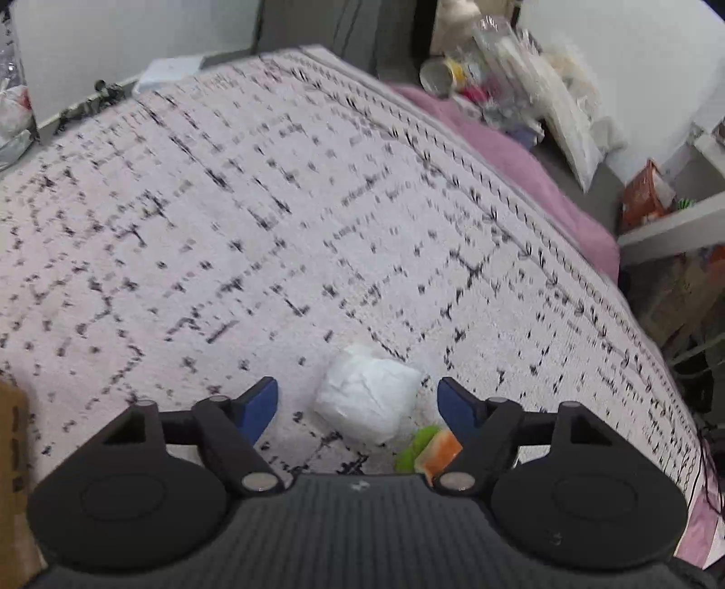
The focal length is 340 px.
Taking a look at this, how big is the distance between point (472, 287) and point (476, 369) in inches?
2.22

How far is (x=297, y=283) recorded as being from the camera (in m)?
0.188

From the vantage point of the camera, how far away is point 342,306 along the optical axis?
0.620ft

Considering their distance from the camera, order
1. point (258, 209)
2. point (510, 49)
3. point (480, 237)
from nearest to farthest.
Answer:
point (258, 209)
point (480, 237)
point (510, 49)

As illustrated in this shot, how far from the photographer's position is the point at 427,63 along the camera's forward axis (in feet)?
1.334

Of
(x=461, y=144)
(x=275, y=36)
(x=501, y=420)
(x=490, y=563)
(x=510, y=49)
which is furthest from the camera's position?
(x=275, y=36)

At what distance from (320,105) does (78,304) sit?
0.247 m

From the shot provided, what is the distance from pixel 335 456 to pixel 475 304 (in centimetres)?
12.8

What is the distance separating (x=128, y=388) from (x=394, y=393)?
0.134 metres

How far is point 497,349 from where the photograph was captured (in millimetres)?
202

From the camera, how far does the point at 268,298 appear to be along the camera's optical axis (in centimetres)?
18.1

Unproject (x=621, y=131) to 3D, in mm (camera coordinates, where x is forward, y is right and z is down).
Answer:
(474, 549, -358)

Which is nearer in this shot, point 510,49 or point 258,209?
point 258,209

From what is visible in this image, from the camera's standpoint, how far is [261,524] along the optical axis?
47mm

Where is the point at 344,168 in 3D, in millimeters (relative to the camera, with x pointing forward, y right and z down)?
(234, -11, -99)

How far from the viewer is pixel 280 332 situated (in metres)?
0.175

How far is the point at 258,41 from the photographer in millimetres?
1010

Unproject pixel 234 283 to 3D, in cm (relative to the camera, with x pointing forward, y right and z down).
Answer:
(17.9, -6.9, -1.1)

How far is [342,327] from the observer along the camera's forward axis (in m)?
0.184

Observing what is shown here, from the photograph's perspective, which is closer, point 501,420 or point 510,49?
point 501,420

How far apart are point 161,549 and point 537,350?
23.2 cm

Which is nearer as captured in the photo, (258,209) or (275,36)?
(258,209)

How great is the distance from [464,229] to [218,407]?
0.205 meters
